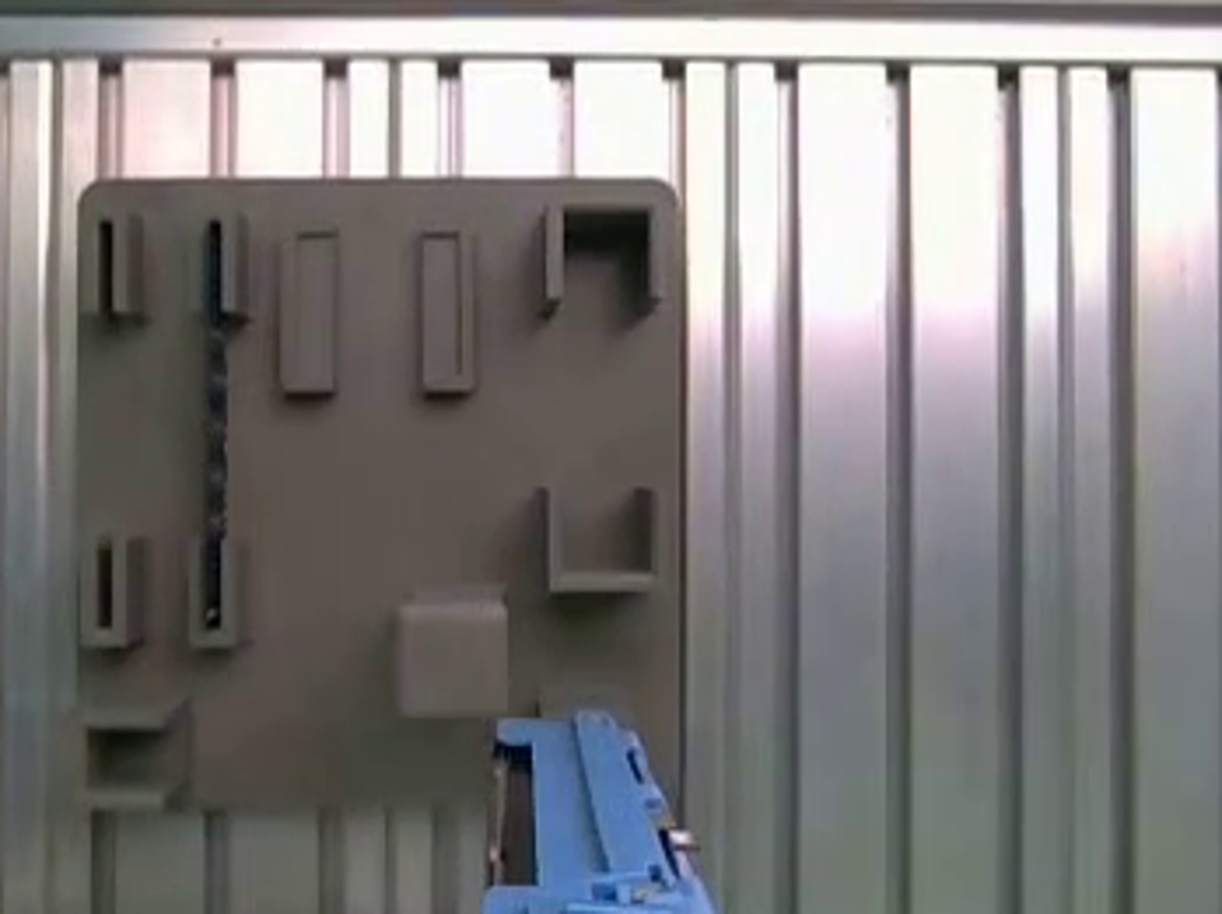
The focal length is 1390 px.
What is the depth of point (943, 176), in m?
0.484
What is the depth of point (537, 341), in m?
0.469
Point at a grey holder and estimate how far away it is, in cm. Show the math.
Position in the image: (386, 404)
Edges: (381, 183), (381, 803)
Size in the image = 803 - 183 = 620 px
True size: about 21.1 cm
Distance from the camera = focal length * true size / size in the image = 1390 * 21.1 / 620 = 47.3 cm
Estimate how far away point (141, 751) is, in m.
0.449
